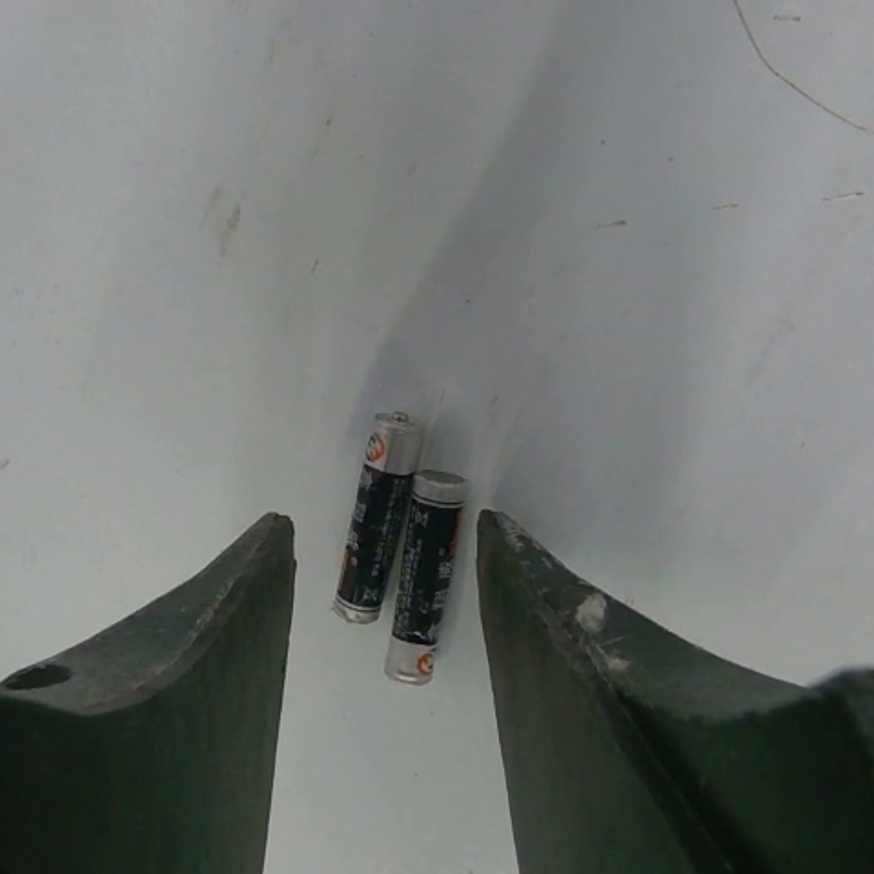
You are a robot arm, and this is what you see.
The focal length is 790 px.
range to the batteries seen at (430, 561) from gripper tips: 1.0 centimetres
